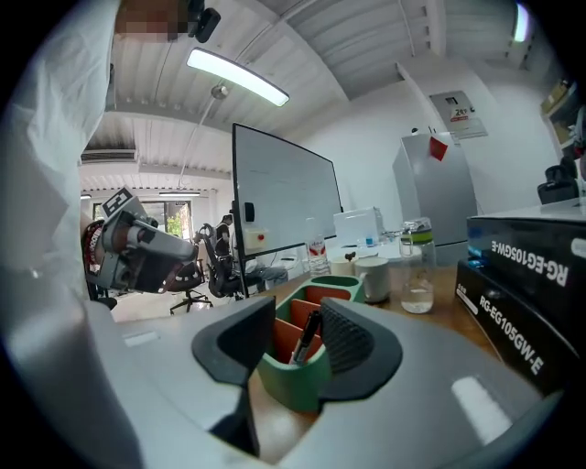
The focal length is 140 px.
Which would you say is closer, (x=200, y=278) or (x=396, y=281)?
(x=396, y=281)

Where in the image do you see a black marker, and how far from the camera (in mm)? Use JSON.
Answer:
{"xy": [307, 336], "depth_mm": 95}

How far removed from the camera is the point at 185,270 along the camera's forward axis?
1931 millimetres

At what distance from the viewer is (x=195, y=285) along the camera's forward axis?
1.823m

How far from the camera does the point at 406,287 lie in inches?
8.59

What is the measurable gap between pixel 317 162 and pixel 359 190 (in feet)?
2.184

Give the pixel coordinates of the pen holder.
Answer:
[298,380]

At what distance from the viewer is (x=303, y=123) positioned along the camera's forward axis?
6.938 feet

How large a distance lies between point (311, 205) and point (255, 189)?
52.6 centimetres

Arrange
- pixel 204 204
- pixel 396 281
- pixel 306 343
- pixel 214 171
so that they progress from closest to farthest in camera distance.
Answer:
pixel 306 343, pixel 396 281, pixel 214 171, pixel 204 204

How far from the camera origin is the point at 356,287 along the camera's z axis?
0.580 feet

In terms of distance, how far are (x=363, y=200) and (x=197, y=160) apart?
3.856 m

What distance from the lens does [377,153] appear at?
4.606 feet

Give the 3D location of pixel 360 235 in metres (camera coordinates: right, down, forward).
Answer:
(0.445, 0.029, 0.898)

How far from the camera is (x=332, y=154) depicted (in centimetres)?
181.1

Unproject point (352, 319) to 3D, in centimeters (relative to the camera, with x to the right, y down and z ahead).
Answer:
(3.2, 4.9, 6.6)

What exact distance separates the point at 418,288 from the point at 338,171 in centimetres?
187.3

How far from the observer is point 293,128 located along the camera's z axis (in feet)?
7.477

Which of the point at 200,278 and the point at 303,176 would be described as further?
the point at 200,278
